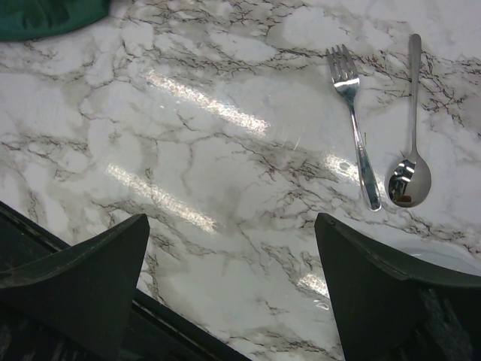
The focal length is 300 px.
Question: Estimate how far the silver fork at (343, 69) sits to the left or right of the gripper tips. (Unit: centimetres) Positive means right.
Answer: +10.6

Question: Along the approach axis only, how far from the fingertips to the silver fork? (Unit: centimetres)
Answer: 18.9

